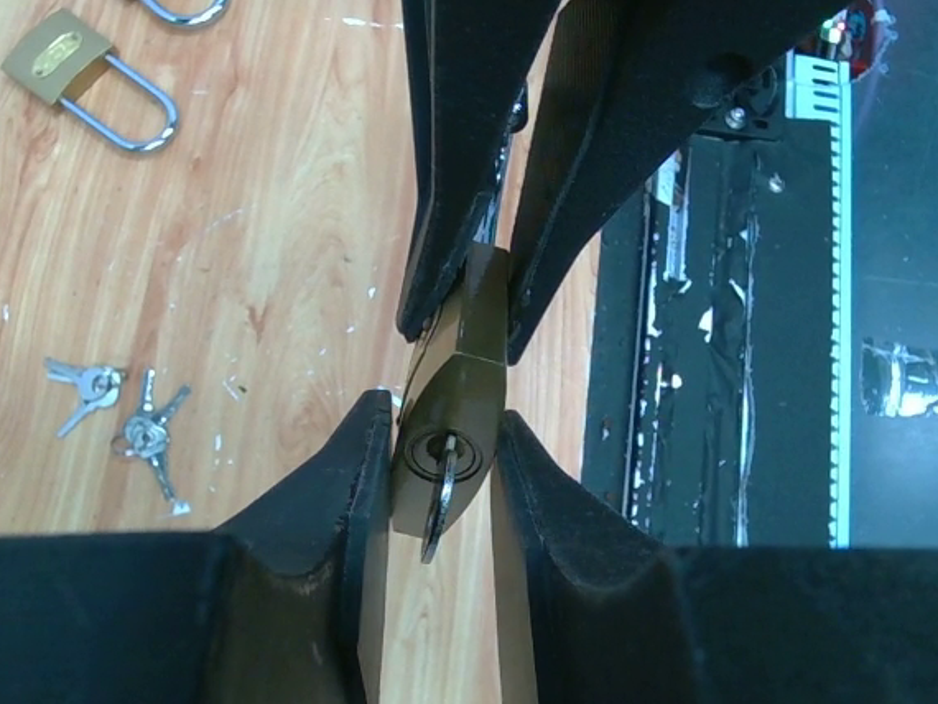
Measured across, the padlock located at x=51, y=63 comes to 1.8 inches.
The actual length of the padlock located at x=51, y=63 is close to 4.5 inches.
